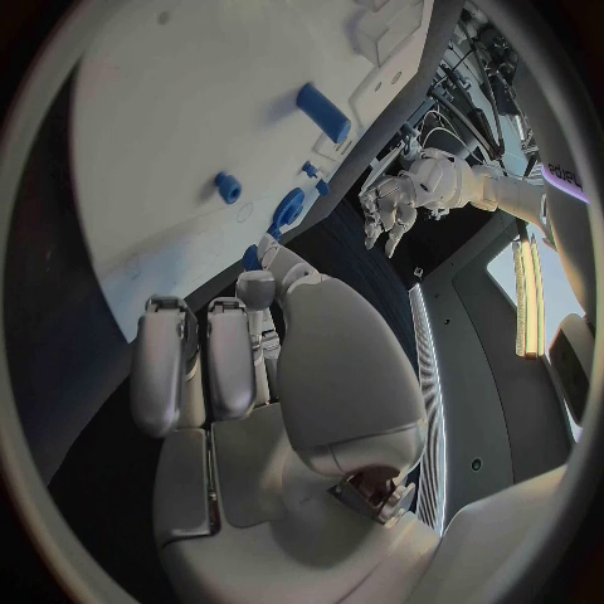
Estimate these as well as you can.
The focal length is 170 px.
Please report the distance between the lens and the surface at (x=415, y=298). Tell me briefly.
Around 254.8 cm.

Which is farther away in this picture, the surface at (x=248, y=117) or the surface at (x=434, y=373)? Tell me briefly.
Farther: the surface at (x=434, y=373)

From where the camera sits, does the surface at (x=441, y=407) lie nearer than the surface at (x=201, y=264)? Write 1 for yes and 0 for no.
0

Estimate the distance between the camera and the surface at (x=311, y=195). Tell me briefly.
It's 31.9 cm away.

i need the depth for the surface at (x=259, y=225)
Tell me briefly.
Roughly 23.0 cm from the viewpoint.

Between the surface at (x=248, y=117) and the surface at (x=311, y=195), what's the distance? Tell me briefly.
Approximately 27.2 cm.

